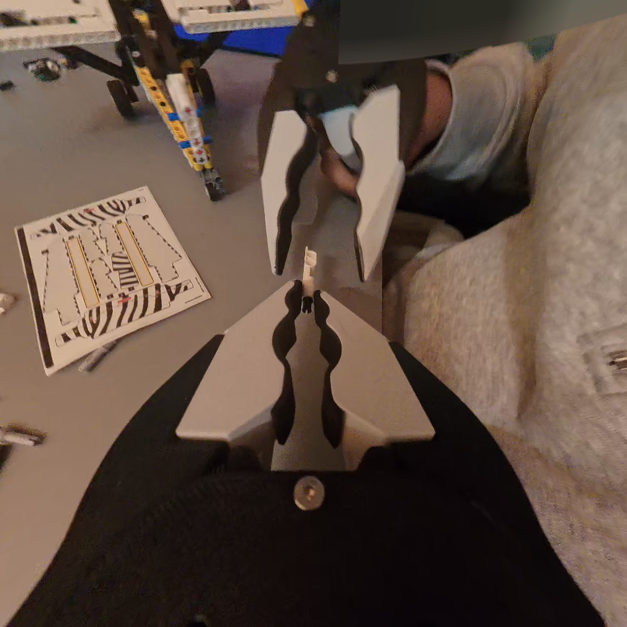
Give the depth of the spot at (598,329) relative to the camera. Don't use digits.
Ten centimetres.
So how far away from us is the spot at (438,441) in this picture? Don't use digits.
Six centimetres.
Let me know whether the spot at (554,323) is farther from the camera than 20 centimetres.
Nope.
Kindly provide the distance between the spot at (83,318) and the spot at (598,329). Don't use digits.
Twenty-seven centimetres.
